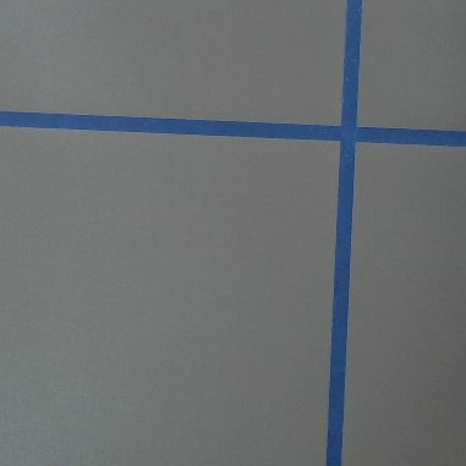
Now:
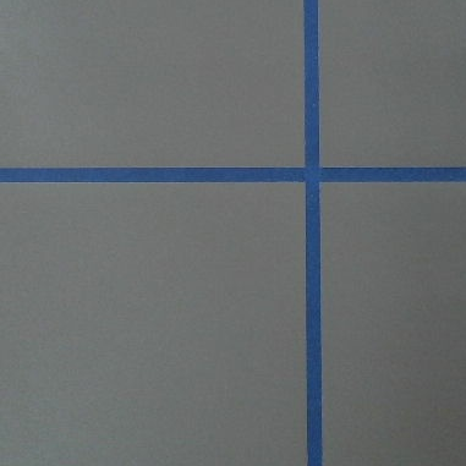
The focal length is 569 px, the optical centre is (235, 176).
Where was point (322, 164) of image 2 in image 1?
[359, 123]
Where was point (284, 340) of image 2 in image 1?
[309, 304]
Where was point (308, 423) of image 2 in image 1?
[330, 390]
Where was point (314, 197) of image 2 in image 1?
[349, 157]
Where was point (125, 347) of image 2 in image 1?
[144, 304]
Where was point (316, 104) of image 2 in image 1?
[356, 60]
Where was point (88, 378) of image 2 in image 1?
[105, 333]
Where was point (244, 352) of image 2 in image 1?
[267, 314]
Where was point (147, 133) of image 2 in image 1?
[176, 82]
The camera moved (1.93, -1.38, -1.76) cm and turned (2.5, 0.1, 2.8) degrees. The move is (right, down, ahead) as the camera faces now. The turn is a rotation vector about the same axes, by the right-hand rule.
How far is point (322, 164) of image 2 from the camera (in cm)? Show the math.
Match in image 1: (359, 123)
Lens distortion: small
With the camera's turn undone = (359, 123) rotated by (-2.5, -0.1, -2.8) degrees = (355, 142)
Shift in x = 355 - 322 = 33 px
Pixels from centre = 355 - 235 = 120 px
Depth = (focal length * move right - pixels from centre * move ahead) / shift = (569 * 1.93 - 120 * (-1.76)) / 33 = (1098.17 - (-211.2)) / 33 = 1309.37 / 33 = 39.7 cm
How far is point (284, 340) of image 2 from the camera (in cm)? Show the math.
Match in image 1: (309, 304)
Lens distortion: small
With the camera's turn undone = (309, 304) rotated by (-2.5, -0.1, -2.8) degrees = (316, 327)
Shift in x = 316 - 284 = 32 px
Pixels from centre = 316 - 235 = 81 px
Depth = (focal length * move right - pixels from centre * move ahead) / shift = (569 * 1.93 - 81 * (-1.76)) / 32 = (1098.17 - (-142.56)) / 32 = 1240.73 / 32 = 38.8 cm
